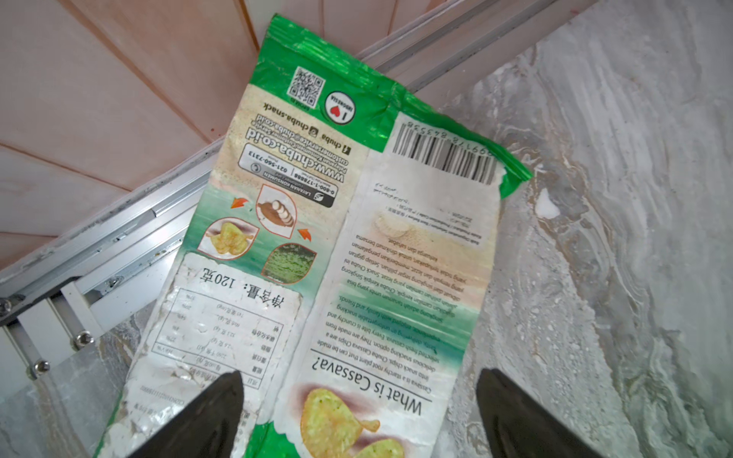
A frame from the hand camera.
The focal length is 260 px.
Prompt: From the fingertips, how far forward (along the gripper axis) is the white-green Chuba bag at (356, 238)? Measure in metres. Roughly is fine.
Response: 0.08 m

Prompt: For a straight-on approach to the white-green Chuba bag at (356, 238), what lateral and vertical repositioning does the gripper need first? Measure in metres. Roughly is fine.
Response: 0.00 m left, 0.01 m up

